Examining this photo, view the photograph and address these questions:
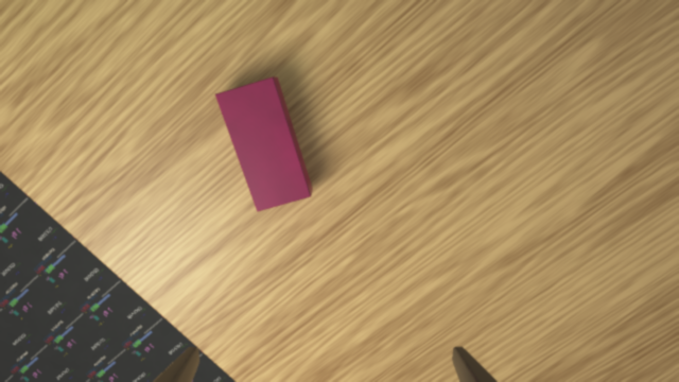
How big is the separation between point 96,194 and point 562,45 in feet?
1.529

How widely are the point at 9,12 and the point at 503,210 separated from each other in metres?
0.492

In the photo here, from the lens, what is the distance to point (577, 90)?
373 mm

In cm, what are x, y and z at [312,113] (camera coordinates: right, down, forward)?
(-2.6, -7.4, 37.4)

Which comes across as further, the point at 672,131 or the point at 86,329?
the point at 86,329

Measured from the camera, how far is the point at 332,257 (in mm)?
414

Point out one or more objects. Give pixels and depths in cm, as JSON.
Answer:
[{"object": "block", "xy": [265, 143], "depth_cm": 35.1}]

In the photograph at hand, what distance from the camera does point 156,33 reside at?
1.160 feet

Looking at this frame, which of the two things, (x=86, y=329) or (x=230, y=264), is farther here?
(x=86, y=329)

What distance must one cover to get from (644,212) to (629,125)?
9.4cm

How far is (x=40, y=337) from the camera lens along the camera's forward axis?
1323 millimetres

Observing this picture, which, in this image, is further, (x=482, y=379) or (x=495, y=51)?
(x=495, y=51)

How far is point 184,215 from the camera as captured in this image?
400mm

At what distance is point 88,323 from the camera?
1311mm

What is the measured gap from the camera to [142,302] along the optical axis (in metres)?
1.294

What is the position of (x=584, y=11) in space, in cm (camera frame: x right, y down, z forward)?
(21.8, -16.1, 35.4)

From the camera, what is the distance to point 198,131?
37.7 cm

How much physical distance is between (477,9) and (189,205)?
0.328 metres
